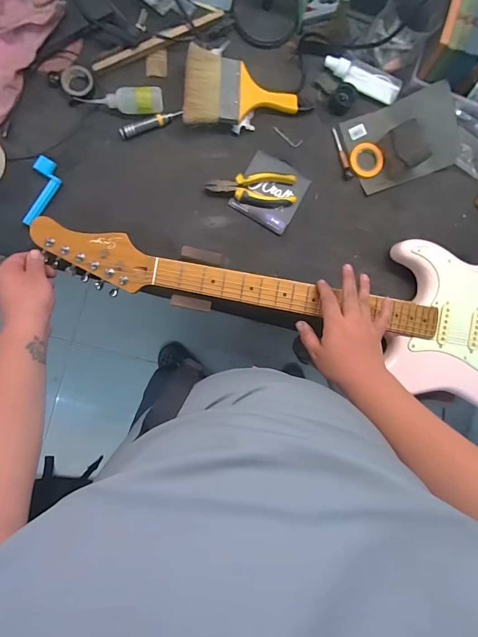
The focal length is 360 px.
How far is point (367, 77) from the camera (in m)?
0.628
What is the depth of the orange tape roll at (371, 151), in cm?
65.4
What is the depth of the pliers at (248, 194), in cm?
62.1
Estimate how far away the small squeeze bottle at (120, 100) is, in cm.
58.6
